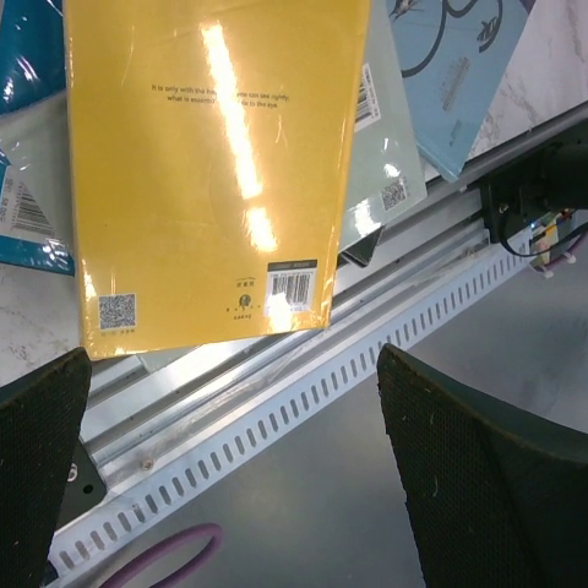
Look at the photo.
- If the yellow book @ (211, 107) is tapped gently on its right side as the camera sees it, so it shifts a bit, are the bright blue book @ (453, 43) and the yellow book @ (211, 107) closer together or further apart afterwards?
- further apart
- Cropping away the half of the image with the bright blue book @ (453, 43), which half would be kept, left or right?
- left
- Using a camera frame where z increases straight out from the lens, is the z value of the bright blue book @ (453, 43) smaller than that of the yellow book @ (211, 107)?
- no
